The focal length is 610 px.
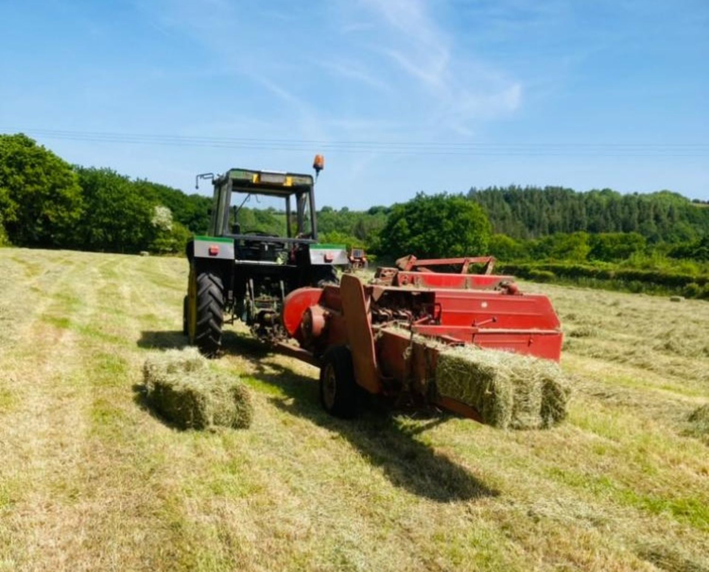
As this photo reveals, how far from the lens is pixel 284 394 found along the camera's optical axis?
597 cm

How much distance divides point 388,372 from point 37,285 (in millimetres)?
12810

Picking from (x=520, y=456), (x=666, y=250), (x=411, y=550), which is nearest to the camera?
(x=411, y=550)

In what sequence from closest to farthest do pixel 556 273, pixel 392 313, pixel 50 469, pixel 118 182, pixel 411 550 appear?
pixel 411 550 < pixel 50 469 < pixel 392 313 < pixel 556 273 < pixel 118 182

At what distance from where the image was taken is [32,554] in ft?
9.23

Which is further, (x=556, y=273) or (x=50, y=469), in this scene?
(x=556, y=273)

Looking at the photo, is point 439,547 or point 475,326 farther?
point 475,326

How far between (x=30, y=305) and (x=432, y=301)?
8.61 m

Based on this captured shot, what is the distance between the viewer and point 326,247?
780 cm

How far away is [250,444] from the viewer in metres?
4.43

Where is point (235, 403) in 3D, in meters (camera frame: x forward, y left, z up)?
(4.76, 0.92, -0.91)

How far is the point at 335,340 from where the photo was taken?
19.9ft

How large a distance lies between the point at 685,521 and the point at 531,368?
1.19 meters

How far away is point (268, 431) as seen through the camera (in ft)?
15.6

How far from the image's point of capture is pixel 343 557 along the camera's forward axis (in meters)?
2.95

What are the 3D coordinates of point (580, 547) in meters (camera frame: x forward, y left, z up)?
(3.13, -1.15, -1.34)

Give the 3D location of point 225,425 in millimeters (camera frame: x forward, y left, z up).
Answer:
(4738, 994, -1078)

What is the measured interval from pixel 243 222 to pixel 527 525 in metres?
5.84

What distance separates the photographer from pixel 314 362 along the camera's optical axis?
6.20 meters

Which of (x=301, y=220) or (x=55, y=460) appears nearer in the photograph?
(x=55, y=460)

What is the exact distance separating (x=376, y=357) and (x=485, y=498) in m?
1.52

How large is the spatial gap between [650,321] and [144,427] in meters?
11.8

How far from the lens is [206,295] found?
6.99m
